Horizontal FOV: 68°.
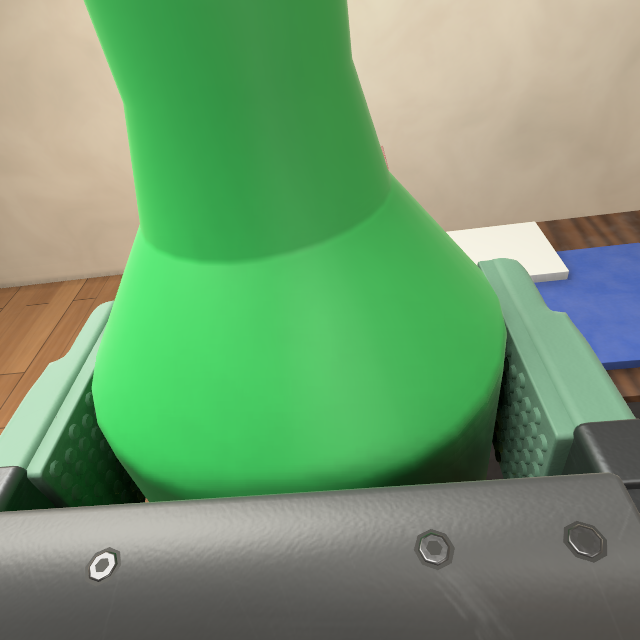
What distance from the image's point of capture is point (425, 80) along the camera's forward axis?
1.903 metres

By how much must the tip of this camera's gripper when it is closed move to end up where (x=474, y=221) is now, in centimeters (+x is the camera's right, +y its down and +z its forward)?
(76.3, -48.9, 217.9)

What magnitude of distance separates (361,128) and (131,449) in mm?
65

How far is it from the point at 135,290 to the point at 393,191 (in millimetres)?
48

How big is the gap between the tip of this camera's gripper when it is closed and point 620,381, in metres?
0.883

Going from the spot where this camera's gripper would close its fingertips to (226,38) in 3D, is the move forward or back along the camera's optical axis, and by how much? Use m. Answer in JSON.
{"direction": "back", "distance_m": 0.076}

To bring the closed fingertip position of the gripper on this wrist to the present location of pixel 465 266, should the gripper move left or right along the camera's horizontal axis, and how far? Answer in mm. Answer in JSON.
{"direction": "right", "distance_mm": 31}

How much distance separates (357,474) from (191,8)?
0.212ft

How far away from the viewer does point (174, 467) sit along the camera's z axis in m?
0.075

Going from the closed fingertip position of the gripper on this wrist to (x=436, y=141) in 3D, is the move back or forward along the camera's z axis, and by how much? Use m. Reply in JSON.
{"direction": "forward", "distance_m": 1.929}

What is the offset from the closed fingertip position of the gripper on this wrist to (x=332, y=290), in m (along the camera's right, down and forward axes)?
(0.005, -0.008, -0.061)

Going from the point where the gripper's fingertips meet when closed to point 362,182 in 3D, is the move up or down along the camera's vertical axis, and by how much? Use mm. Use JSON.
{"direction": "up", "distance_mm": 25}

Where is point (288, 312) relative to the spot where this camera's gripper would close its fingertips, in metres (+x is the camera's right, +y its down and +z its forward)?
(-0.002, -0.005, -0.062)

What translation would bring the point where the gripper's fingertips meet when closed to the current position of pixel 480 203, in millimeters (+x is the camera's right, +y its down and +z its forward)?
(772, -562, 2117)

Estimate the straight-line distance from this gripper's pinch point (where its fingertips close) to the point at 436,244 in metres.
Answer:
0.055

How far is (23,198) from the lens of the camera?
7.417 feet

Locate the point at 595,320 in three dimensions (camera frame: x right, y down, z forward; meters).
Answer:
(0.538, 0.001, 0.917)

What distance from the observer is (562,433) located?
0.248 feet

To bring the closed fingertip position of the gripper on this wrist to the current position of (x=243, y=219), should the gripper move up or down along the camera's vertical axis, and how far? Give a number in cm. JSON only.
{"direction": "up", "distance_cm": 1.8}

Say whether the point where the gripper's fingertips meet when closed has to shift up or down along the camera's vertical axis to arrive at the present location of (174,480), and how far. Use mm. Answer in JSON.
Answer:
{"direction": "down", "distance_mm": 22}
